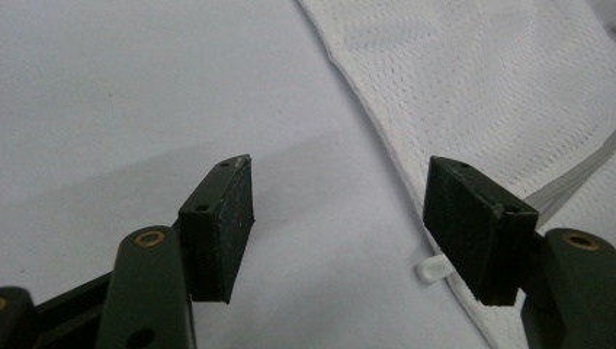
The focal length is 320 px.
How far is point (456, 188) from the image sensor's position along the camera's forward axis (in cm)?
8.8

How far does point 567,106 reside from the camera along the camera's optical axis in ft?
0.782

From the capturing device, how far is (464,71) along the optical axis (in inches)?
8.17

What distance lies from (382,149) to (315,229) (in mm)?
57

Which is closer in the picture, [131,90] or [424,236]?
[131,90]

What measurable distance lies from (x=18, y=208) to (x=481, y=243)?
0.466 ft

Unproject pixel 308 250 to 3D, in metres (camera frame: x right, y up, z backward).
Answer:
(0.000, -0.032, -0.134)

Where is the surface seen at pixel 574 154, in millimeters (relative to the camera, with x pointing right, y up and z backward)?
(189, 14, -222)

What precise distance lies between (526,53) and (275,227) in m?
0.245

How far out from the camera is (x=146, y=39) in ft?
0.455

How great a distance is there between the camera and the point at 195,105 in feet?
0.448

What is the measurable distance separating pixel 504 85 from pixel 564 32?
4.71 inches

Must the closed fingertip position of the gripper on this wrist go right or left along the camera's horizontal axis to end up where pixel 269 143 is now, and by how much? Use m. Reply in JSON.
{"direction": "left", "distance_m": 0.027}

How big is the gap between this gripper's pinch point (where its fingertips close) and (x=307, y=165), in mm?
37

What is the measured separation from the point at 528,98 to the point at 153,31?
0.243 meters

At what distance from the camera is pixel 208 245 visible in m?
0.070

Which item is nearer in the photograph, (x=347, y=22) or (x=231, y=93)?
(x=231, y=93)

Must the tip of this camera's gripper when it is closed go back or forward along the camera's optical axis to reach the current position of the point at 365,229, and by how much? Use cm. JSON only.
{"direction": "forward", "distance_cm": 3.4}

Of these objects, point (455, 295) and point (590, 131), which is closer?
point (455, 295)

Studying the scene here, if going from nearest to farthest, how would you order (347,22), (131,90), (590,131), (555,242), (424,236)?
(555,242) < (131,90) < (424,236) < (347,22) < (590,131)

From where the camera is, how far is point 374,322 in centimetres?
13.3

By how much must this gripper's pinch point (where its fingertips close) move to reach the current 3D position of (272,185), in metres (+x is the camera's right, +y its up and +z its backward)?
(-0.025, -0.003, -0.026)

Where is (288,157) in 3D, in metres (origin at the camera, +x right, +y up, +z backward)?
(-0.009, 0.008, -0.144)

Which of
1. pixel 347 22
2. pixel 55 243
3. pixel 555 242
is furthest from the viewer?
pixel 347 22

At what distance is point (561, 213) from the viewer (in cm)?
19.3

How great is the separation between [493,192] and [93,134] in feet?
0.445

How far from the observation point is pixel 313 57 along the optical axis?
0.169 m
